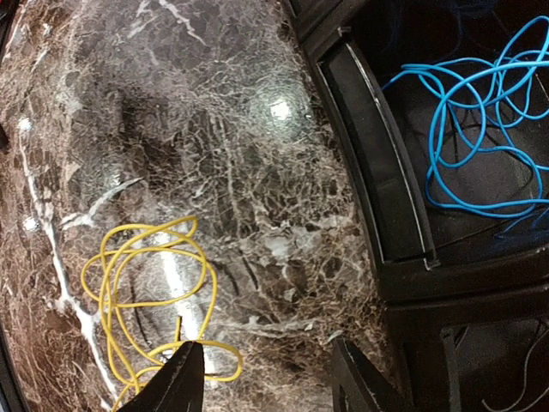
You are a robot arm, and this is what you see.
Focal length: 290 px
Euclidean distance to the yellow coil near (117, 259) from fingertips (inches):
4.3
